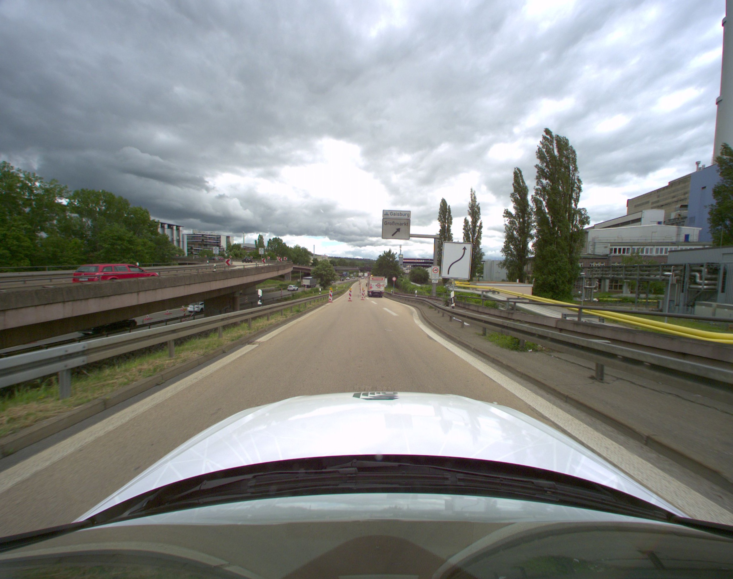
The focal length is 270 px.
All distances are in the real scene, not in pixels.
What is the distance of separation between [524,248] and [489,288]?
31.5 metres

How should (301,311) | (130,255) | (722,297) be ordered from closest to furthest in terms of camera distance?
(301,311) → (722,297) → (130,255)

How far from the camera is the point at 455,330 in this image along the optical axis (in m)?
9.45

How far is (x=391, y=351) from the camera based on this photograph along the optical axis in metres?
6.70

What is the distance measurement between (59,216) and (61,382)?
73.4m

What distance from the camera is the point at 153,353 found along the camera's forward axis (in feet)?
20.4

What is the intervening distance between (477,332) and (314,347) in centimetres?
527

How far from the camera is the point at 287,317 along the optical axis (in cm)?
1322

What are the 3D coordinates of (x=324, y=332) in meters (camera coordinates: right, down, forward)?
(-1.64, 1.54, 9.46)

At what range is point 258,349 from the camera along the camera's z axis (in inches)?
272

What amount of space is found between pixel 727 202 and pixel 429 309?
76922mm

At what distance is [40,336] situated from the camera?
42.5 ft

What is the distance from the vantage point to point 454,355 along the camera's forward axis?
20.8 ft

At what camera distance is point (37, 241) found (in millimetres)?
44275

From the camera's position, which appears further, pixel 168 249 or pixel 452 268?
pixel 168 249

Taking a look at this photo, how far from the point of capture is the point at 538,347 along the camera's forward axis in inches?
248

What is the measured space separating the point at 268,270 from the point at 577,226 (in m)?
60.2

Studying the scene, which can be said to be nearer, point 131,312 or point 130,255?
point 131,312

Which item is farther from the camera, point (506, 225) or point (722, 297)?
point (506, 225)

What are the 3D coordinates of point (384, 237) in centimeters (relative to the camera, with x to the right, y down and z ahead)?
(124, -487, 2686)

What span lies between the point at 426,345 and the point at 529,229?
60288 mm

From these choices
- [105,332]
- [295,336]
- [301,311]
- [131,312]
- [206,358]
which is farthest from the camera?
[105,332]

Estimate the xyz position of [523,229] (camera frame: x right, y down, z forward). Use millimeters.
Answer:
(37045, -14150, 66803)
